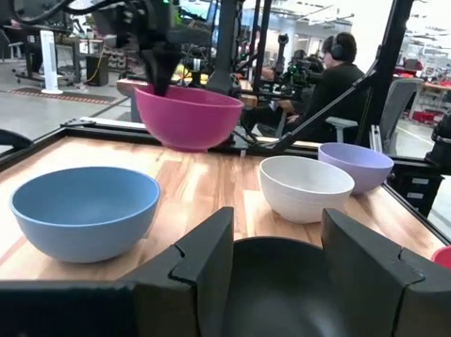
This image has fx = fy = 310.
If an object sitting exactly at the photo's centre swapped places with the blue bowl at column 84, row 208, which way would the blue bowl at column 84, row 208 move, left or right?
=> right
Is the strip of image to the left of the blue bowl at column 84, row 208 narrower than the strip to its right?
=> yes
